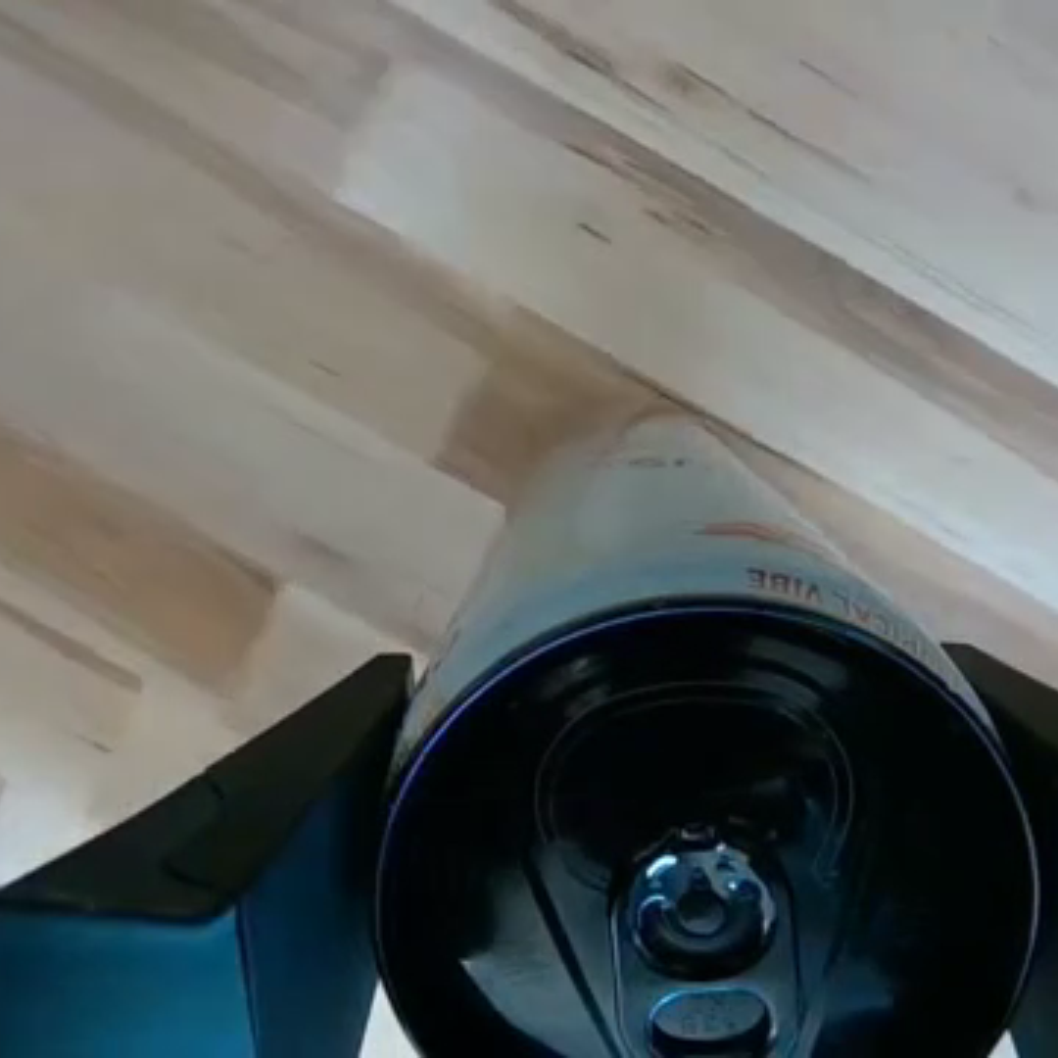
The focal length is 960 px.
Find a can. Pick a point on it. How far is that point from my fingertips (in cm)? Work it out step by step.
Where the fingertips would meet: at (658, 705), depth ≈ 11.0 cm
Can: at (703, 868), depth ≈ 7.7 cm
Ahead = object depth - fingertip depth = 7.7 - 11.0 = -3.3 cm
Right of the fingertips ≈ 0.1 cm
Down from the fingertips ≈ 0.8 cm
Straight-line distance = sqrt(ahead^2 + right^2 + down^2) = sqrt((-3.3)^2 + 0.1^2 + 0.8^2) = 3.4 cm
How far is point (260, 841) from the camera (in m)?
0.067
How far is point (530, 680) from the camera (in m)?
0.078
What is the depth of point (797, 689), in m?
0.078
